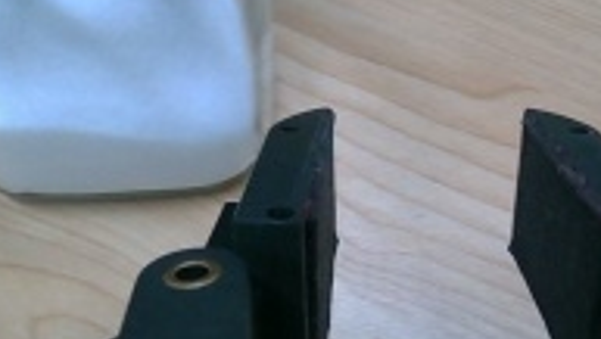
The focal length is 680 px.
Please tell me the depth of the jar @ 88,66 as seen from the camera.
Approximately 15.1 cm.
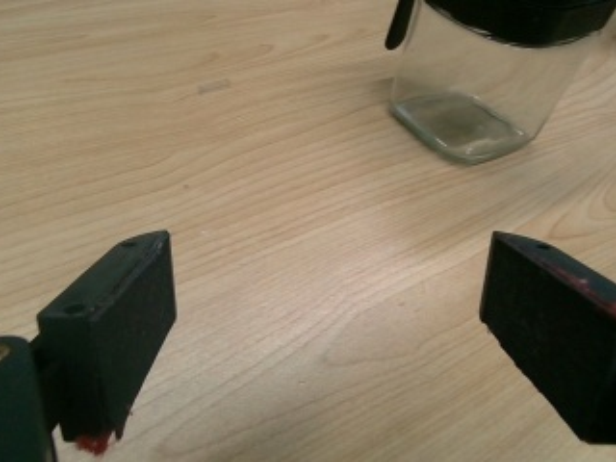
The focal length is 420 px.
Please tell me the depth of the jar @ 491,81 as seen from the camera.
Approximately 21.1 cm.
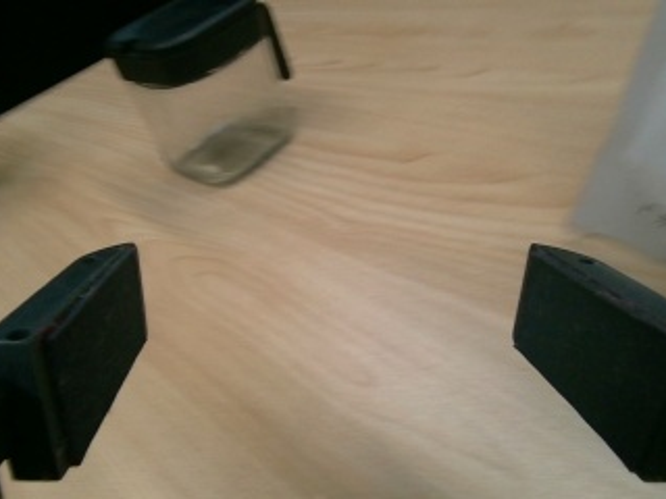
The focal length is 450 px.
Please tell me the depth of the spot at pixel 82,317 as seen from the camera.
Approximately 6.9 cm.
